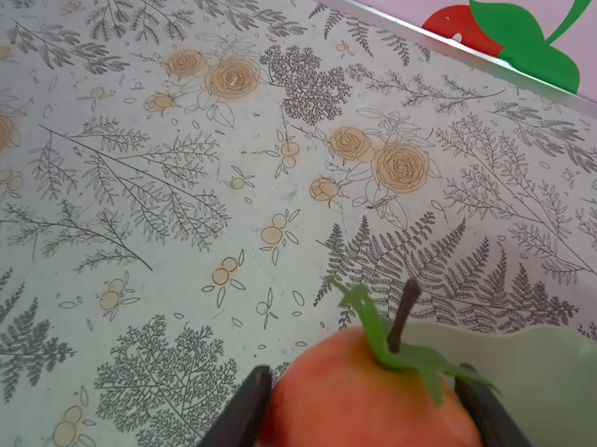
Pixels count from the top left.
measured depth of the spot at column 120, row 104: 27.6 centimetres.
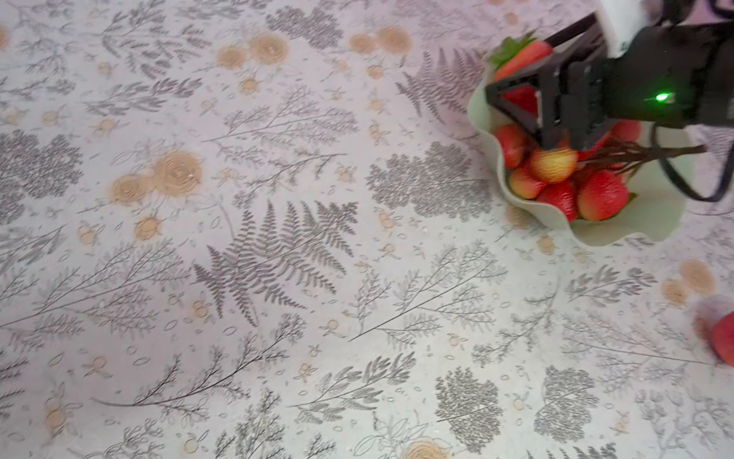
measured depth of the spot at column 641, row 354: 37.0 centimetres.
